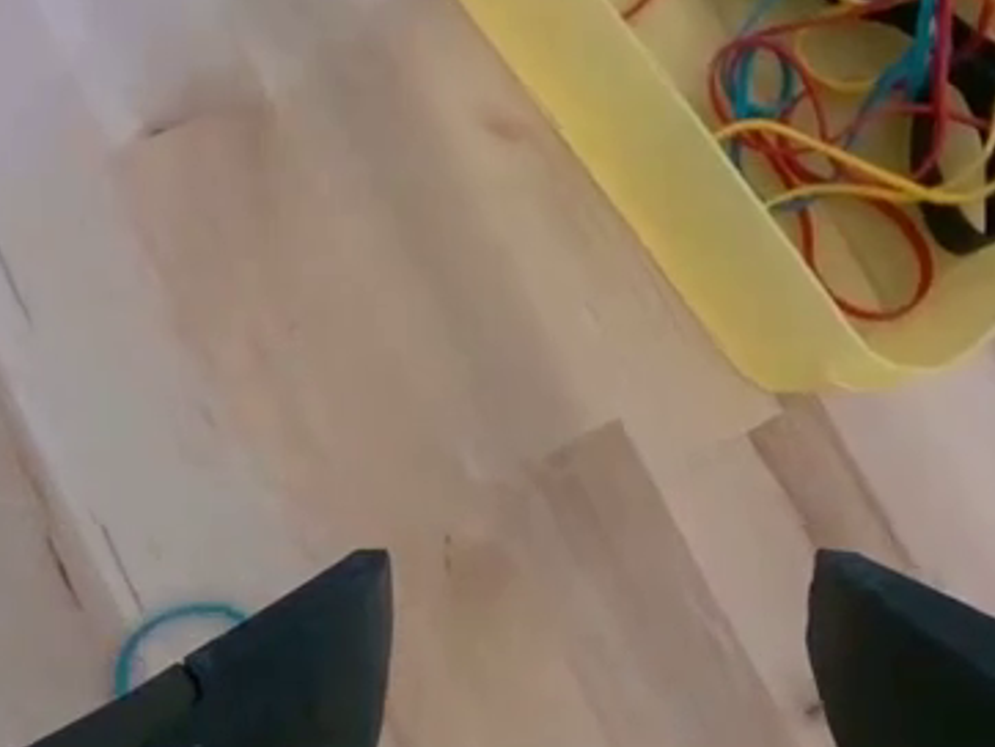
depth of the yellow translucent bin at (614, 81)
Reply in plain English.
=> From the lens, the yellow translucent bin at (614, 81) is about 204mm away.
